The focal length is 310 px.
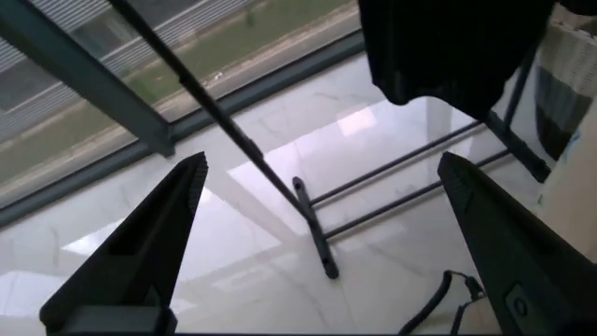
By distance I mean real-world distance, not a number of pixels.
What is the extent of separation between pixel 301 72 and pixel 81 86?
38.50 inches

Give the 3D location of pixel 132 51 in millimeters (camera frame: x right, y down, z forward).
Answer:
(-746, -544, 1382)

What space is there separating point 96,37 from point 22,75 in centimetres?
36.6

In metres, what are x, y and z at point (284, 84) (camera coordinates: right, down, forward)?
(-0.057, -0.449, 1.586)

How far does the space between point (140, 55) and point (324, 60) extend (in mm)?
871

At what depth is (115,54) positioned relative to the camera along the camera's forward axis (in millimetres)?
1373

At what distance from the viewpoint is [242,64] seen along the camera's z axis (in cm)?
157.0

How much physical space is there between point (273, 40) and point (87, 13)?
0.79 meters

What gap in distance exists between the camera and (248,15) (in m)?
1.37

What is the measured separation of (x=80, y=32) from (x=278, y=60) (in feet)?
2.86

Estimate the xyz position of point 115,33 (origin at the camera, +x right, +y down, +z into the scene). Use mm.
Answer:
(-778, -593, 1299)

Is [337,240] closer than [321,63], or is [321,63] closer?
[337,240]

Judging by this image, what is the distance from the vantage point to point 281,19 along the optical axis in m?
1.41

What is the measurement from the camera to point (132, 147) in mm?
1706

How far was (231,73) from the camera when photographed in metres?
1.59

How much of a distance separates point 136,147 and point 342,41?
1248 mm

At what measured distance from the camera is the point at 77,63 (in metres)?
1.20

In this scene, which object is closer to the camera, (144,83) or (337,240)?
(337,240)

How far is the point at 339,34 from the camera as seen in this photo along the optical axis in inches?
59.42

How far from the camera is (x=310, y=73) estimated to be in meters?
1.56
